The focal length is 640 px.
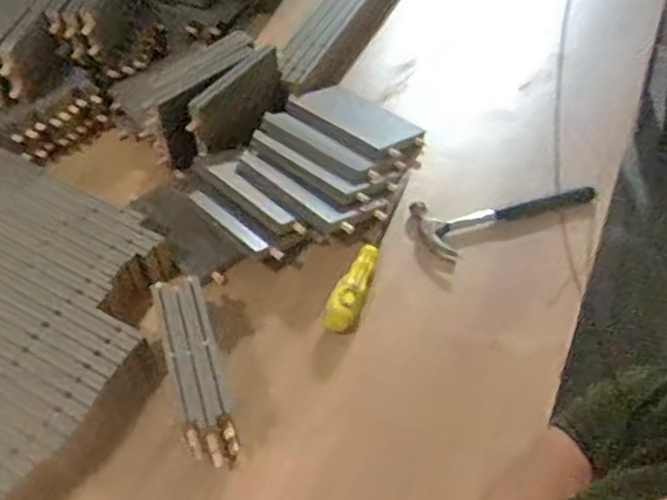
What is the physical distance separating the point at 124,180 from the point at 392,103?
1.274 ft

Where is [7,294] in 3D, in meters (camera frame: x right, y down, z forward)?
(-0.324, 0.045, 0.641)

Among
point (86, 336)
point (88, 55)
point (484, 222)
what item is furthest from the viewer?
point (88, 55)

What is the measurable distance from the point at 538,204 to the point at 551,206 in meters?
0.015

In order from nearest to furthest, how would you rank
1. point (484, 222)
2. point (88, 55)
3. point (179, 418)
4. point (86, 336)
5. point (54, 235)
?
point (179, 418) < point (86, 336) < point (54, 235) < point (484, 222) < point (88, 55)

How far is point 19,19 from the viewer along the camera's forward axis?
2.562ft

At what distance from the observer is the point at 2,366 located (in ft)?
1.944

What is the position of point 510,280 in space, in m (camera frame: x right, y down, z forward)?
(0.199, 0.034, 0.724)

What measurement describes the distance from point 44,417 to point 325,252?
13.42 inches

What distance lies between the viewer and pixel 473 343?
69.1 centimetres

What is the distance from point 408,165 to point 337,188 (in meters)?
0.132

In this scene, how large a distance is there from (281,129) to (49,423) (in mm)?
434

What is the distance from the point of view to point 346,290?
0.680 meters

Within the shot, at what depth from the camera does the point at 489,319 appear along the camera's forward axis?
0.704 meters

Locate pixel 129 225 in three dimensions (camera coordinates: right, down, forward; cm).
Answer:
(-22.1, -2.7, 69.9)

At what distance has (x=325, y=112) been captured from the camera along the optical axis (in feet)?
2.819

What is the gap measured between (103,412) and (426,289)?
14.20 inches

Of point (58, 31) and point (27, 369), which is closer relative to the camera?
point (27, 369)

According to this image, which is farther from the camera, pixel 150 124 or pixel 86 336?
pixel 150 124

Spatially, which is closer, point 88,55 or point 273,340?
point 273,340

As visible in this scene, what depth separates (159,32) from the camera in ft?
3.054

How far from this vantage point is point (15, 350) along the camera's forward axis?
60.3 cm

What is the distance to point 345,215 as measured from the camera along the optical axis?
28.82 inches
